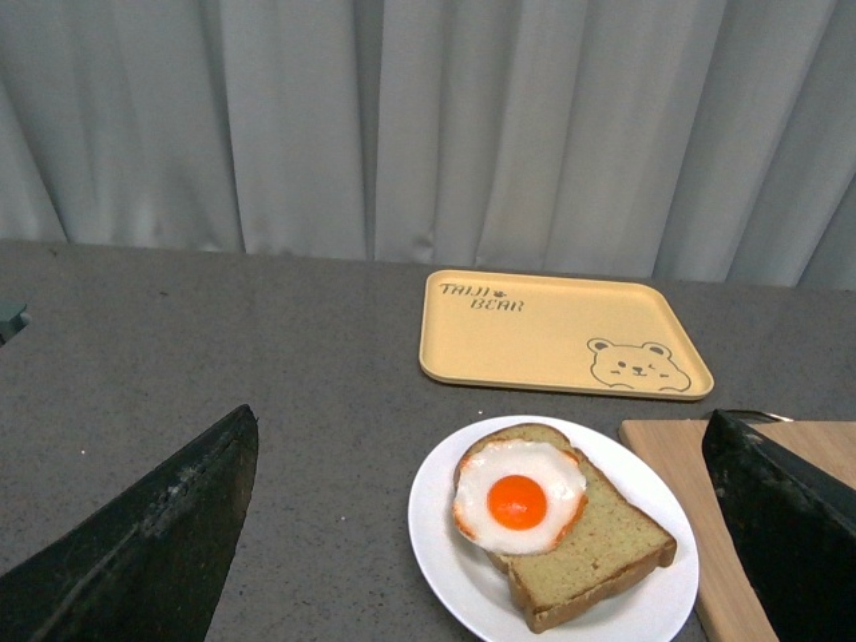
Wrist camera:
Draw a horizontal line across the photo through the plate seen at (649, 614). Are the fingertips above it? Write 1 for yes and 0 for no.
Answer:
1.
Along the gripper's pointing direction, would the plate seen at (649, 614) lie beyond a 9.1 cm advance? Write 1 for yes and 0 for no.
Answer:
1
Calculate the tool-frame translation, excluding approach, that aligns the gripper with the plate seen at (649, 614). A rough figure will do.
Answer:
To center the plate seen at (649, 614) on the tool axis, the gripper moves 13 cm to the right and 25 cm down.
